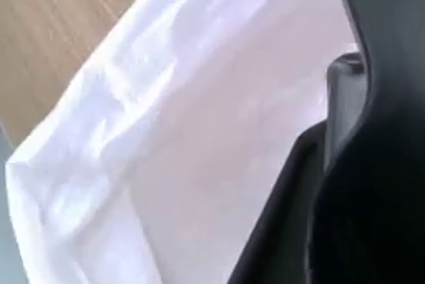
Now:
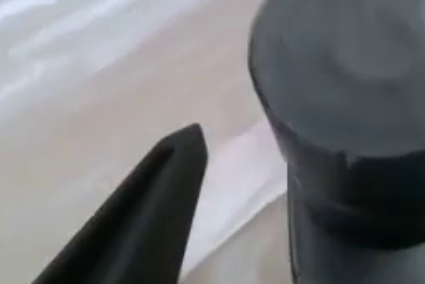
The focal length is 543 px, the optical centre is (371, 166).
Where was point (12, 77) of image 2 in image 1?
[205, 31]
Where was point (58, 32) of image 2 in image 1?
out of view
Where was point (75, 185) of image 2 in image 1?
[253, 98]
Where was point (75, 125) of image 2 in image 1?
[246, 56]
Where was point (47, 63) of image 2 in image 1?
[223, 17]
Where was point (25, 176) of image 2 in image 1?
[223, 97]
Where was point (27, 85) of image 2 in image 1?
[214, 35]
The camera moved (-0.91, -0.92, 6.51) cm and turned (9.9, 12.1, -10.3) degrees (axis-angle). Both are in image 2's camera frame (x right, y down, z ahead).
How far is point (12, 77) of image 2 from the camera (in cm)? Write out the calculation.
In image 1: (205, 31)
Lens distortion: small
Corrected for the turn = (205, 31) rotated by (-9.9, -12.1, 10.3) degrees = (98, 81)
Parallax in x = 98 − 12 = 86 px
Pixels from centre = 98 − 371 = -273 px
Depth = (focal length × move right − pixels from centre × move ahead) / parallax = (543 × (-0.91) − (-273) × 6.51) / 86 = (-494.13 − (-1777.23)) / 86 = 1283.1 / 86 = 14.9 cm
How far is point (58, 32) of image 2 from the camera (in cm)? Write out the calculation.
In image 1: out of view, so can't triangulate
Depth by eye ≈ 14.3 cm
